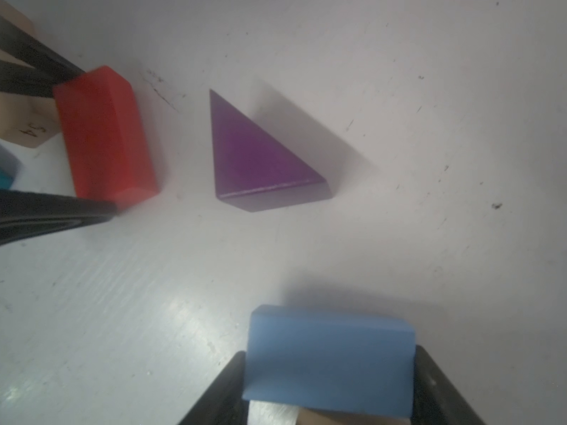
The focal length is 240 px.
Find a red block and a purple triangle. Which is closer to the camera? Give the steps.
Red block: at (110, 163), depth ≈ 11.0 cm
Purple triangle: at (264, 179), depth ≈ 8.8 cm
Compare the depths: 8.8 < 11.0
Closer: purple triangle
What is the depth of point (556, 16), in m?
0.10
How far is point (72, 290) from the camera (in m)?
0.12
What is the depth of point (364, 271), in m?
0.10
